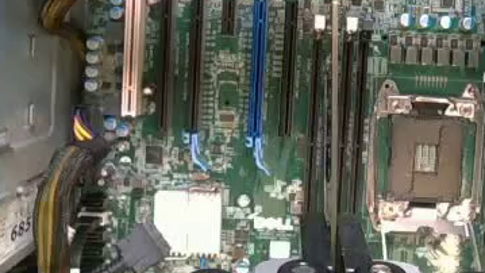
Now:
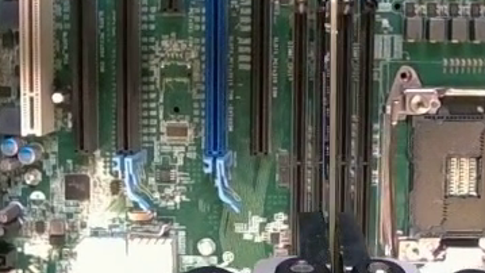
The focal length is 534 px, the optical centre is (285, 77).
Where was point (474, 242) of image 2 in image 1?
[432, 205]
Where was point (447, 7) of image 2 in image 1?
[419, 40]
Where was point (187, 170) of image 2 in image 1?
[232, 146]
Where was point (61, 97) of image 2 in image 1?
[149, 91]
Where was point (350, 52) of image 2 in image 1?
[351, 68]
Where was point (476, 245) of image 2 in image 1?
[433, 207]
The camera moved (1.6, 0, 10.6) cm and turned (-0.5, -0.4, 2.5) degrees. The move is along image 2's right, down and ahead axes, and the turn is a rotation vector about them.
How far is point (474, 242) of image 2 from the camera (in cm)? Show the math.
In image 1: (432, 205)
Lens distortion: small
With the camera's turn undone = (432, 205) rotated by (0.5, 0.4, -2.5) degrees = (441, 194)
Disparity in y = 194 - 242 = -48 px
Pixels from centre = 194 - 77 = 117 px
Depth = (focal length × move down - pixels from centre × move ahead) / disparity = (534 × 0 - 117 × 10.6) / (-48) = (0 - 1240.2) / (-48) = -1240.2 / (-48) = 25.8 cm
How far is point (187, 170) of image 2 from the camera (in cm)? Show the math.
In image 1: (232, 146)
Lens distortion: small
With the camera's turn undone = (232, 146) rotated by (0.5, 0.4, -2.5) degrees = (239, 143)
Disparity in x = 239 - 187 = 52 px
Pixels from centre = 239 - 285 = -46 px
Depth = (focal length × move right - pixels from centre × move ahead) / disparity = (534 × 1.6 - (-46) × 10.6) / 52 = (854.4 - (-487.6)) / 52 = 1342 / 52 = 25.8 cm
